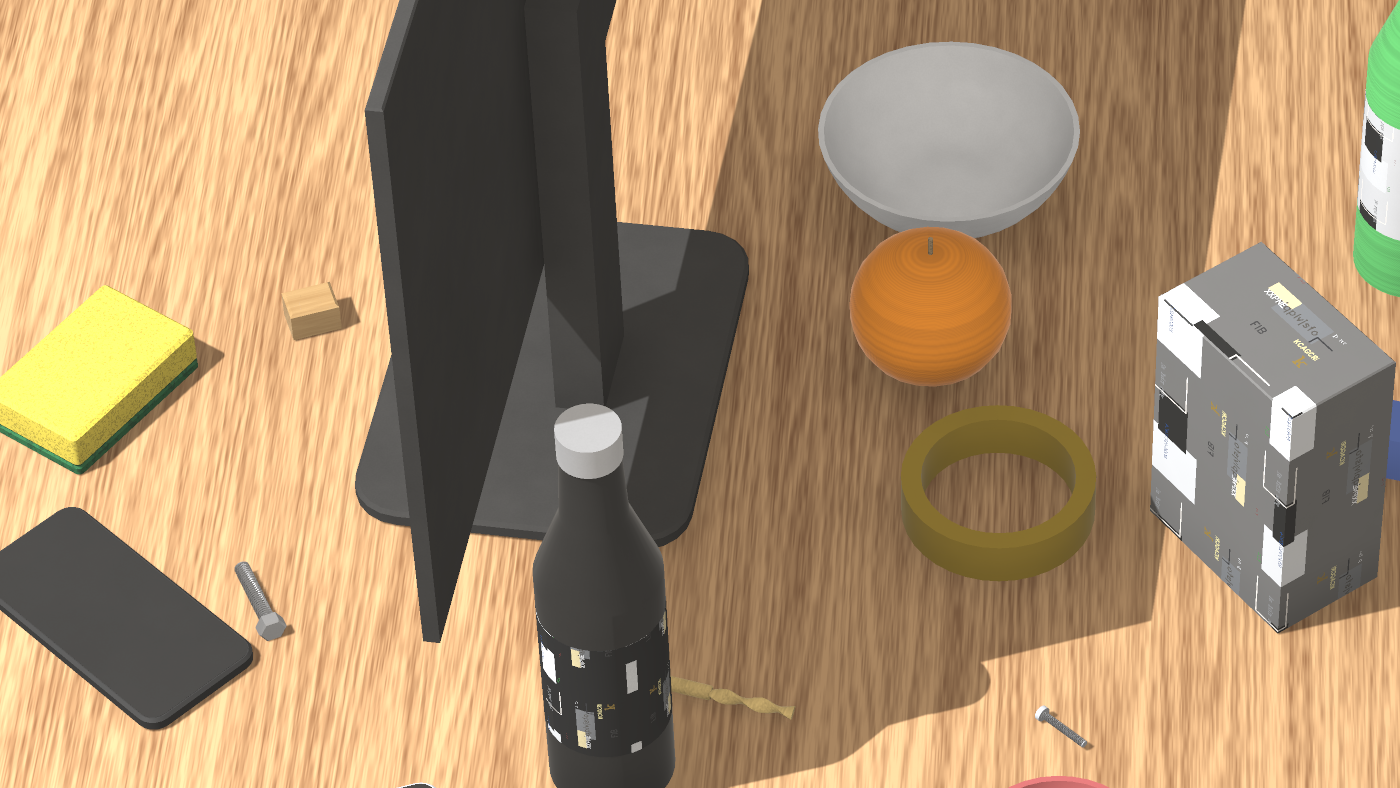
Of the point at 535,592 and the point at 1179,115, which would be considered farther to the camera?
the point at 1179,115

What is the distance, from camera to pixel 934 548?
2564 mm

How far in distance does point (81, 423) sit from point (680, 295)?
314mm

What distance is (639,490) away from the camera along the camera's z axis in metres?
2.60

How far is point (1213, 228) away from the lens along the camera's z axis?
272.6 cm

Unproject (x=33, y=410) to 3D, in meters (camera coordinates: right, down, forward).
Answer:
(-0.333, 0.008, 2.627)

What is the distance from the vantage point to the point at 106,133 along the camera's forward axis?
2805 mm

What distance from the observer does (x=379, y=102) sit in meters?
2.17

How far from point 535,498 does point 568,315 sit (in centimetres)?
9.2

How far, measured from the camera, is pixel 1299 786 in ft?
8.09

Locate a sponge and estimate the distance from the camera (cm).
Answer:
(94, 379), 264.0 cm

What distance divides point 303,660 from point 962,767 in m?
0.33

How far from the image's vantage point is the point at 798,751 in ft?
8.18

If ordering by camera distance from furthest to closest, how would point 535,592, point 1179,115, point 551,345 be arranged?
point 1179,115, point 551,345, point 535,592

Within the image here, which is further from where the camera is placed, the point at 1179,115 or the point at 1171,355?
the point at 1179,115

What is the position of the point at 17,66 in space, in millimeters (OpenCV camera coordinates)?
(-370, -177, 2844)

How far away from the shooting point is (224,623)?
255.0cm

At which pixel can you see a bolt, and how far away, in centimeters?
(260, 604), 255.6 centimeters

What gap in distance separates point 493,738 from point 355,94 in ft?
1.51
